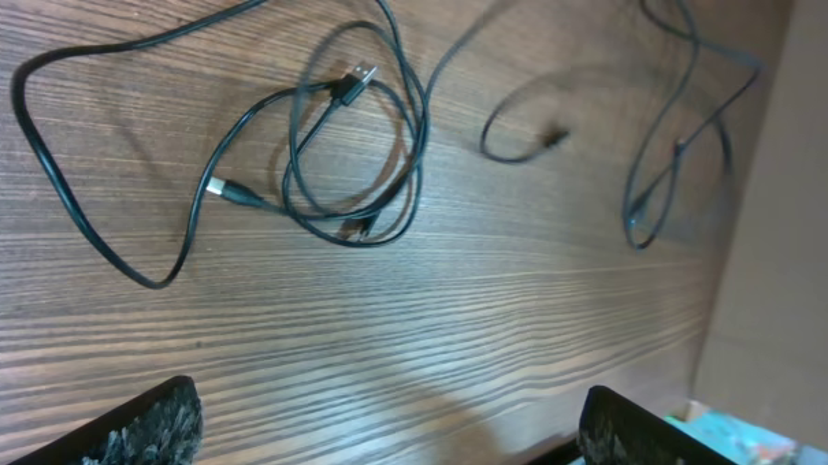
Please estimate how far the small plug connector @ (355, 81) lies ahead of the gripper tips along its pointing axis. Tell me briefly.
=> About 8.3 inches, forward only.
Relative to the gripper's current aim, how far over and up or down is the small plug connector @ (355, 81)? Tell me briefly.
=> Needs 1.0 inches left and 1.8 inches up to point at the small plug connector @ (355, 81).
